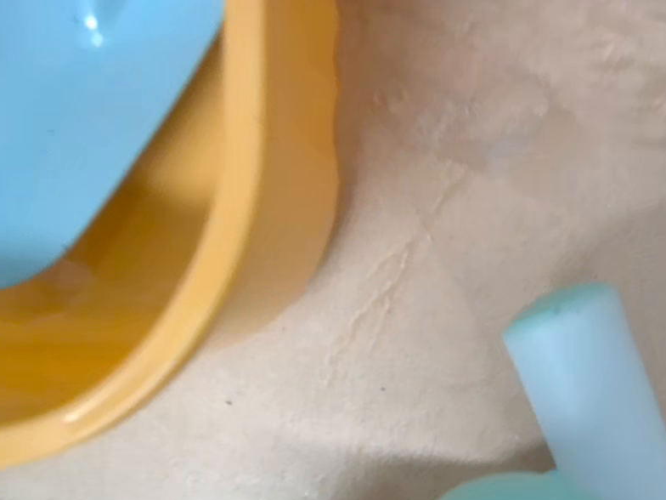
What's the distance from my viewpoint to the spot at pixel [431, 422]? I need it in inches. Tell me briefly.
Answer:
Looking through the camera, the spot at pixel [431, 422] is about 5.7 in away.
What's the distance from my viewpoint to the spot at pixel [186, 162]? I need it in inches. Tell me briefly.
Answer:
Looking through the camera, the spot at pixel [186, 162] is about 6.7 in away.
What's the distance from my viewpoint to the spot at pixel [522, 366]? I need it in inches. Tell me briefly.
Answer:
Looking through the camera, the spot at pixel [522, 366] is about 4.4 in away.
What's the distance from my viewpoint to the spot at pixel [472, 52]? I need it in inches. Tell me briefly.
Answer:
Looking through the camera, the spot at pixel [472, 52] is about 5.7 in away.
